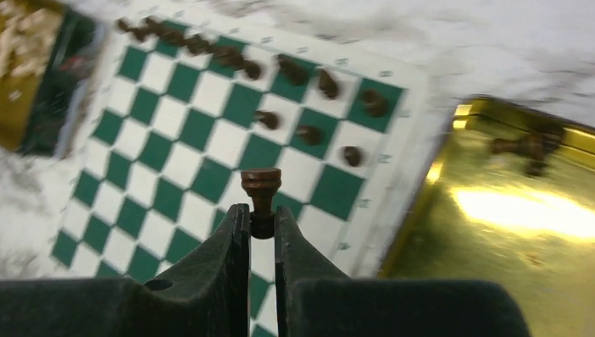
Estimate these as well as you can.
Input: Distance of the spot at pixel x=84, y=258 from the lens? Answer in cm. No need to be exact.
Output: 39
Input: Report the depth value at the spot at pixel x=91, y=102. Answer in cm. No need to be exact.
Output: 41
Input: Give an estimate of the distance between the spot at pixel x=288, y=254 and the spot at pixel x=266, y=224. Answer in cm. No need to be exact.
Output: 5
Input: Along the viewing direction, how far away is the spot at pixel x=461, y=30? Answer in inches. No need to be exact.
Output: 11
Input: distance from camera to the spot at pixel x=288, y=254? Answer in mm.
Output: 91
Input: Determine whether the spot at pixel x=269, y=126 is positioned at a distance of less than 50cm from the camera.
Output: yes
